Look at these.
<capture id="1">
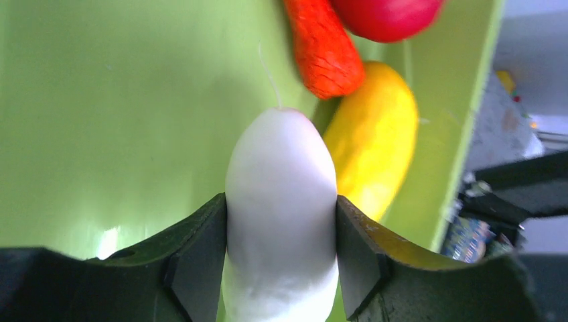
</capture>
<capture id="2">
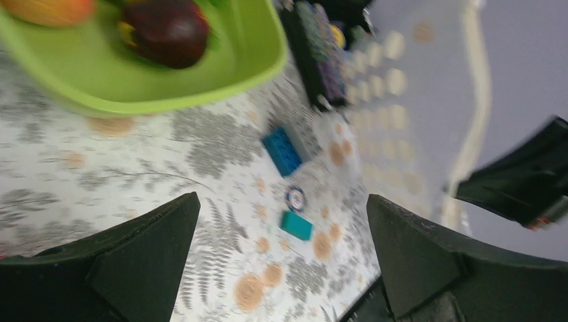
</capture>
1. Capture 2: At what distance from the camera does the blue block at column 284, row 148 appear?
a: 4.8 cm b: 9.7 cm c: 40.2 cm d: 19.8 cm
c
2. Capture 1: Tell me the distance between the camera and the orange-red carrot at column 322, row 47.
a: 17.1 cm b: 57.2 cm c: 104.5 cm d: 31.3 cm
a
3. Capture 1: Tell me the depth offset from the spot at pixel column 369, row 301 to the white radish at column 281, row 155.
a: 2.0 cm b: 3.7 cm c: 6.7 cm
b
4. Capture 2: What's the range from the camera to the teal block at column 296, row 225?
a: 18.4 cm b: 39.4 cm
b
